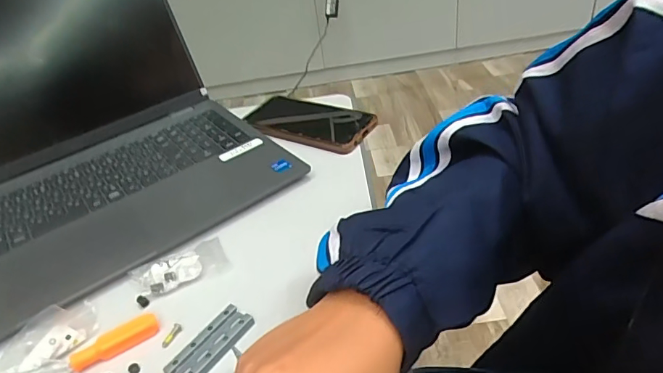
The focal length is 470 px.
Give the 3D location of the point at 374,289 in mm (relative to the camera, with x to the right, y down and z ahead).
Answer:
(23, 55, 250)

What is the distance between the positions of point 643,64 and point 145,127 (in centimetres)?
51.3

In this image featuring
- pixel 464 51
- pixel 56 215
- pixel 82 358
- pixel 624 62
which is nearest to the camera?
pixel 624 62

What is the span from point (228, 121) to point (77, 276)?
25.4 cm

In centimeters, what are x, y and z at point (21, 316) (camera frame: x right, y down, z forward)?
(-23.9, 10.0, 36.1)

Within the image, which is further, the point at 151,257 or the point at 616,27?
the point at 151,257

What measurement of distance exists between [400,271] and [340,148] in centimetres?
26.2

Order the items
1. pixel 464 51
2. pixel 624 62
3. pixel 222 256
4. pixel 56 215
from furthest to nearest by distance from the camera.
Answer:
pixel 464 51, pixel 56 215, pixel 222 256, pixel 624 62

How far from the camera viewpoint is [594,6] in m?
2.04

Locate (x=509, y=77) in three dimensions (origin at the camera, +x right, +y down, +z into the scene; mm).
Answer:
(645, -395, 1694)

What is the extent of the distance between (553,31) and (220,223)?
205.4cm

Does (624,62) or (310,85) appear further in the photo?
(310,85)

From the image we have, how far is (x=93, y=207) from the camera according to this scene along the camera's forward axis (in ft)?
1.53

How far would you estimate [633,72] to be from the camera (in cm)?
24.4

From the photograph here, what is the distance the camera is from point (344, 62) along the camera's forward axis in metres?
1.99

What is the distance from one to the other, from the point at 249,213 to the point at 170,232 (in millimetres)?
72

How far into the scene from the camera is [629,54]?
0.815ft

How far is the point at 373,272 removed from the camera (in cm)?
25.7

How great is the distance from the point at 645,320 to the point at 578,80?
14.8 centimetres

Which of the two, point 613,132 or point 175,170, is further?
point 175,170

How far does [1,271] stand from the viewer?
1.289 ft

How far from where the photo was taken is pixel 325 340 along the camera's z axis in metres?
0.23

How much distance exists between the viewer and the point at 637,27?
0.25 meters
